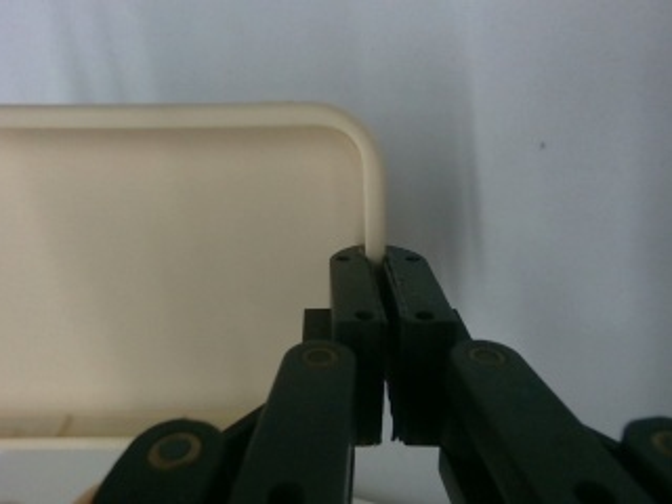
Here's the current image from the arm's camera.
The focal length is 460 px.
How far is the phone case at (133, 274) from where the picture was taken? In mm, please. 102
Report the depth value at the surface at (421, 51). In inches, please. 5.3
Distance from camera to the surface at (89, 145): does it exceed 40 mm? Yes.
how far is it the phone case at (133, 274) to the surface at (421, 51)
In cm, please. 10.1
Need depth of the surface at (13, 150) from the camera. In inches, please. 3.5
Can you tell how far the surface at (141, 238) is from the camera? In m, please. 0.098
